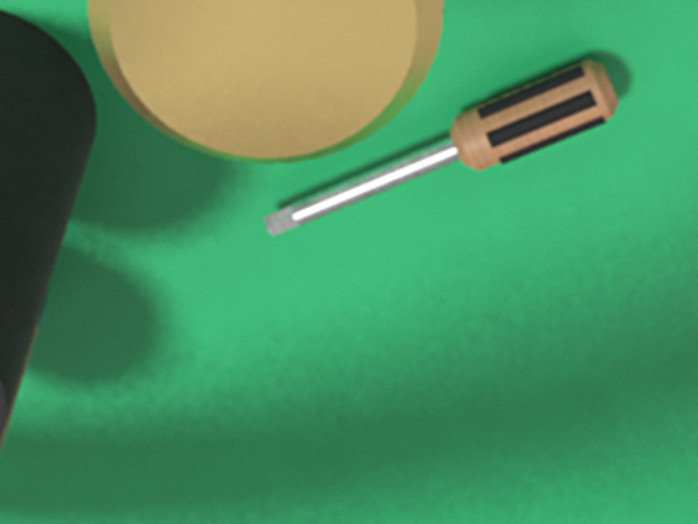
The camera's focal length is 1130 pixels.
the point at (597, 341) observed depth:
0.390 m
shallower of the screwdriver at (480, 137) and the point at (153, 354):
the screwdriver at (480, 137)
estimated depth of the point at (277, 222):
0.340 m
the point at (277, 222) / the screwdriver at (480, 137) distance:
0.067 m
